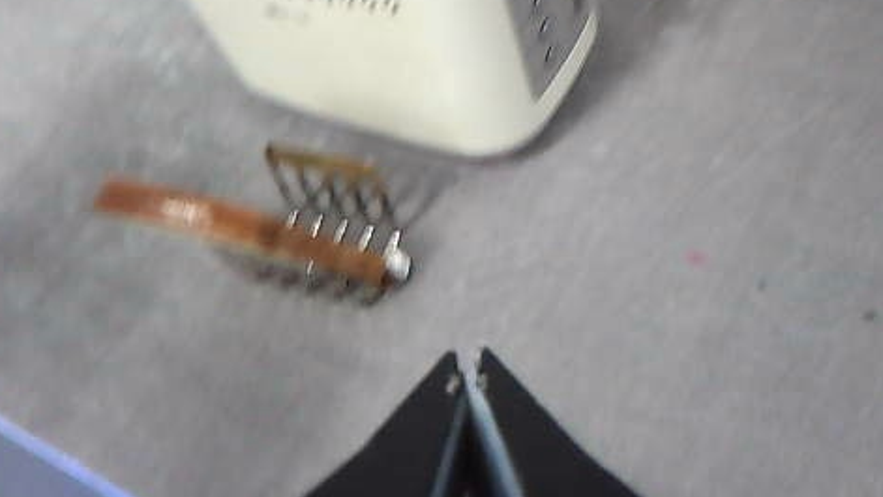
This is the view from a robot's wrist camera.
For the fingers to point straight at the toaster at (x=381, y=8), how much horizontal and vertical travel is needed?
A) left 4.4 centimeters / up 1.2 centimeters
B) right 4.4 centimeters / up 1.2 centimeters
A)
For the next grasp on the bread at (x=175, y=210), shift left or shift right?
A) left
B) right
A)
What's the camera depth reading for the toaster at (x=381, y=8)?
A) 20.6 centimeters
B) 88.7 centimeters
C) 183.9 centimeters
D) 42.8 centimeters
D)
In gripper-forward terms, how far away is the bread at (x=175, y=210) from the tips?
A) 26.1 centimeters
B) 37.0 centimeters
A)
